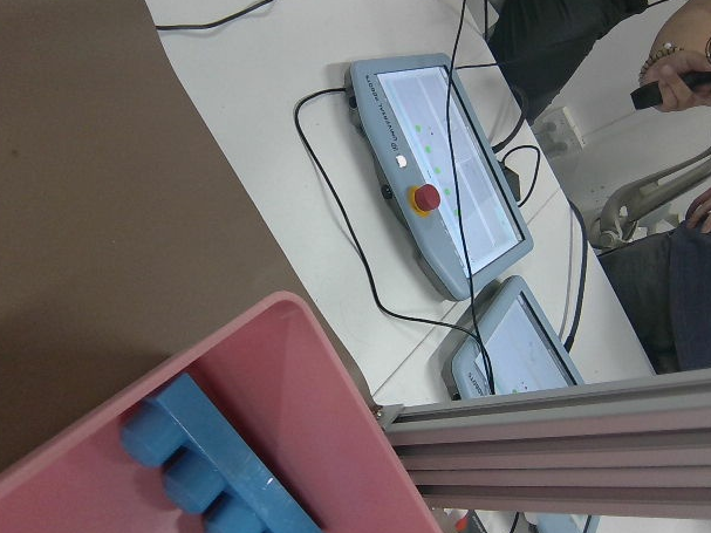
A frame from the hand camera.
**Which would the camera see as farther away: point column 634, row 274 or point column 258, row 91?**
That would be point column 634, row 274.

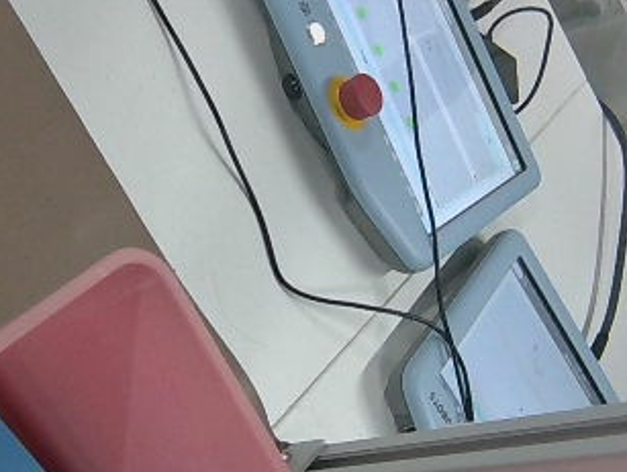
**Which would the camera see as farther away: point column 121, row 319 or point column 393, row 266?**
That would be point column 393, row 266.

